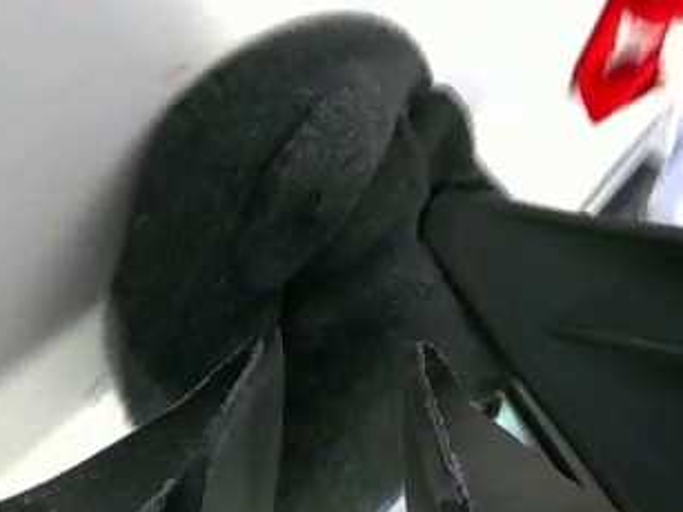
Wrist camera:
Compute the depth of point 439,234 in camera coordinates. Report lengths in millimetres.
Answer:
~176 mm
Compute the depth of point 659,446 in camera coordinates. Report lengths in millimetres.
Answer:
~157 mm
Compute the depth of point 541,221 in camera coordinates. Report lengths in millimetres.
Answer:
~172 mm
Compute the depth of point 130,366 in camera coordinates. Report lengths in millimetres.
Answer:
~153 mm
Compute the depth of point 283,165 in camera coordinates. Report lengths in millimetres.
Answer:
~140 mm
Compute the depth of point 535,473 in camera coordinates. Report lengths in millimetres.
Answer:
~88 mm
